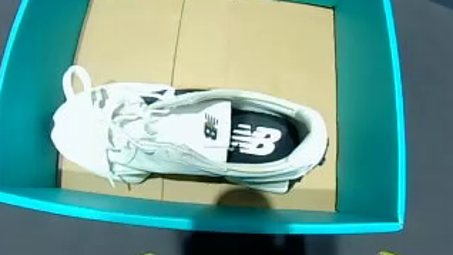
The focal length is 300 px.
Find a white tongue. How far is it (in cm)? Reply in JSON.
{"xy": [201, 126], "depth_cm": 25.3}
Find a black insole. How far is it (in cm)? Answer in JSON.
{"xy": [262, 137], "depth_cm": 30.5}
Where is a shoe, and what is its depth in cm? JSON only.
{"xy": [126, 133], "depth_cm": 24.4}
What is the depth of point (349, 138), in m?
0.336
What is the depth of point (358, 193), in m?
0.308
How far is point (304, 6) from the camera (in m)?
0.386
